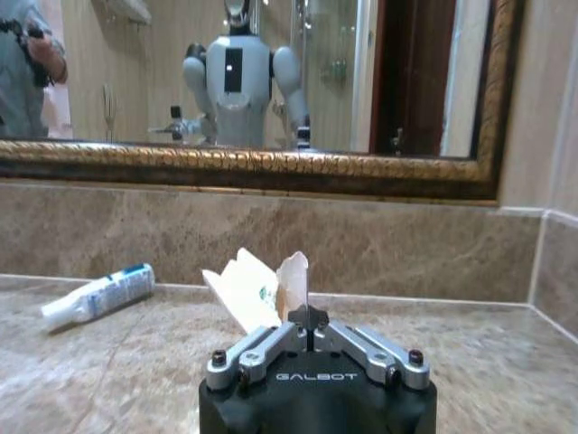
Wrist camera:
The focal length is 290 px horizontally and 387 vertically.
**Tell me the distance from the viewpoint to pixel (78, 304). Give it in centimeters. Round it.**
~39 cm

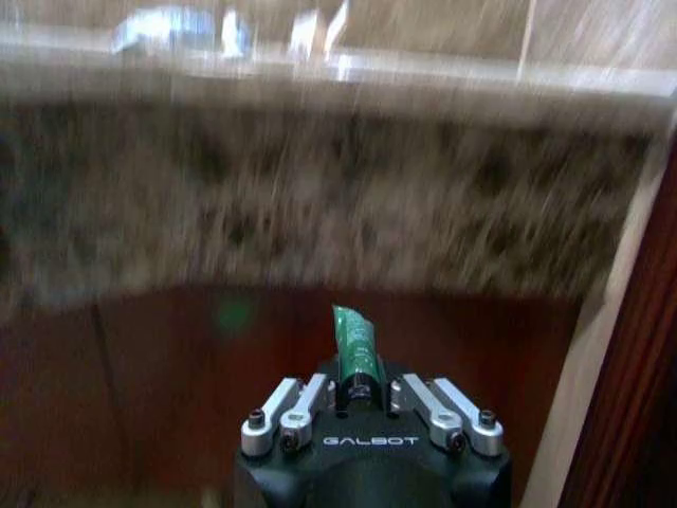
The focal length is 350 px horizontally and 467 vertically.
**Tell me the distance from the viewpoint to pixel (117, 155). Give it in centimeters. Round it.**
~39 cm

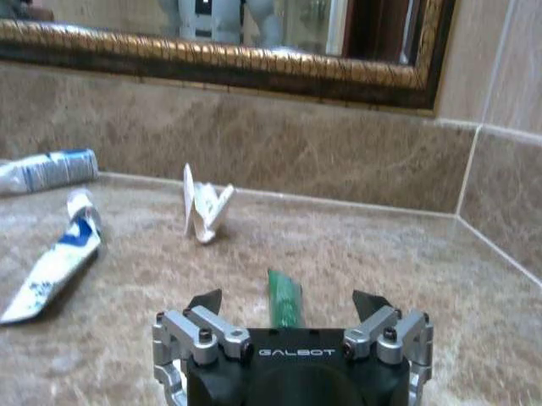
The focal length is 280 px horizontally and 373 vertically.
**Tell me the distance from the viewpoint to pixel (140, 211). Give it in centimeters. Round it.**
~39 cm

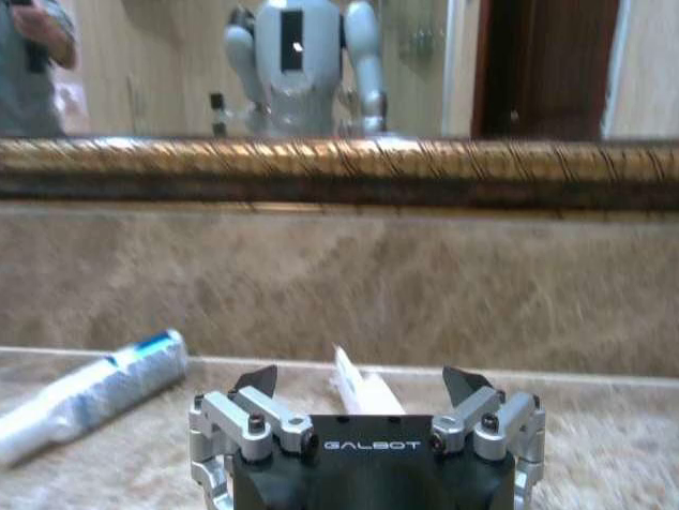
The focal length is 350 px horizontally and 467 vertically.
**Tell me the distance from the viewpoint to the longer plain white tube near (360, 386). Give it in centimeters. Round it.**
~29 cm

